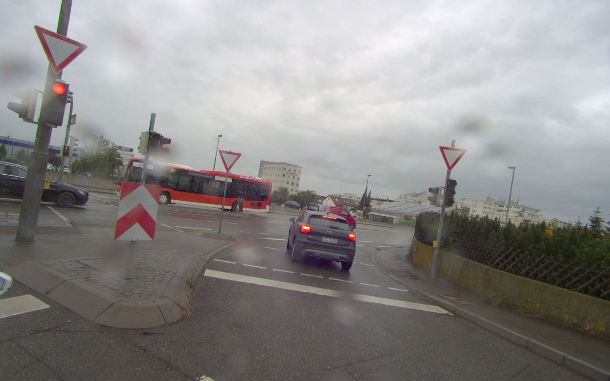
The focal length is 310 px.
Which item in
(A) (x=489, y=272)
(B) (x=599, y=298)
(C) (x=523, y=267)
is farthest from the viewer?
(A) (x=489, y=272)

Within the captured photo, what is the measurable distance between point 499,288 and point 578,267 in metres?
1.55

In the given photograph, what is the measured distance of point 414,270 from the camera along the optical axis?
36.7ft

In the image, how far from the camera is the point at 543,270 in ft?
22.1

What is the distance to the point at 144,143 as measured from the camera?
842 cm

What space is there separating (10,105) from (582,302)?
1119 cm

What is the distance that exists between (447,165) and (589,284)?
189 inches

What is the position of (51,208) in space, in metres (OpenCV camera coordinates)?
(-9.95, 0.35, 12.23)

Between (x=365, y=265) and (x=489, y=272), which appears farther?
(x=365, y=265)

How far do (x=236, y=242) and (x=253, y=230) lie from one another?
5.21 meters

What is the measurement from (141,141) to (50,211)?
5.78 meters

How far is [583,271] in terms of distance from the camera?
19.8 ft

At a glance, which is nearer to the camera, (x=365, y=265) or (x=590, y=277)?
(x=590, y=277)

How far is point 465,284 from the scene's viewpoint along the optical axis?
875cm

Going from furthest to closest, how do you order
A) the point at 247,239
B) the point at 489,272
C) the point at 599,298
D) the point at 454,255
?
the point at 247,239
the point at 454,255
the point at 489,272
the point at 599,298

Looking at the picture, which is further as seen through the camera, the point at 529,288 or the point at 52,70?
the point at 529,288

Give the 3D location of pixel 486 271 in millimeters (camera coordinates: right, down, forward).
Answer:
(4560, 1760, 7944)

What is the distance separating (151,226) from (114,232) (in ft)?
18.9

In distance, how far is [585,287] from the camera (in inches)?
235

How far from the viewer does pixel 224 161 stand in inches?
443

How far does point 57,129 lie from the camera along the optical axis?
6.22 meters

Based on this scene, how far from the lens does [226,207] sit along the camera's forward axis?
1021 inches

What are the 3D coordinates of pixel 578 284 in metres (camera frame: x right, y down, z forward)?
(5.32, 1.61, 6.13)
